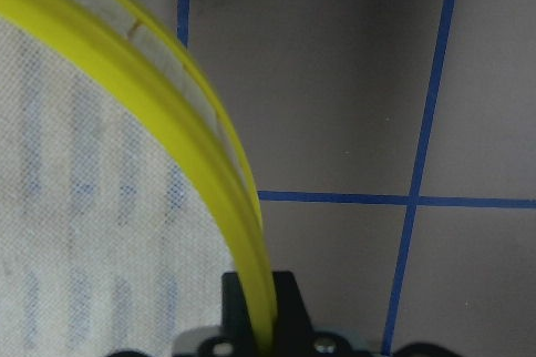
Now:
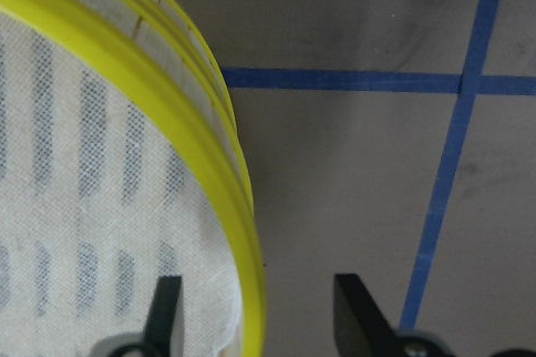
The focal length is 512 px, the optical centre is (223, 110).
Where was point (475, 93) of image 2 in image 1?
out of view
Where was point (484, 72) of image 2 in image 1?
out of view
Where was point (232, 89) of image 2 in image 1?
out of view
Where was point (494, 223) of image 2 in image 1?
[221, 35]
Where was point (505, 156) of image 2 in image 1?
out of view
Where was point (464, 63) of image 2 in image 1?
out of view
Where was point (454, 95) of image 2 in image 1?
out of view
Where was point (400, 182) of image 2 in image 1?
[155, 4]
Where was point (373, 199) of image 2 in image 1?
hidden
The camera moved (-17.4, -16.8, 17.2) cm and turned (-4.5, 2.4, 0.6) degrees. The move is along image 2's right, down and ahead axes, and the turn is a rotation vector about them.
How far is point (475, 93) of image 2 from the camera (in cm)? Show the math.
Same point in image 1: out of view, so can't triangulate
Depth by eye ≈ 25.5 cm
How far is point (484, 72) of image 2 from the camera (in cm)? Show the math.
Same point in image 1: out of view, so can't triangulate
Depth by eye ≈ 25.1 cm
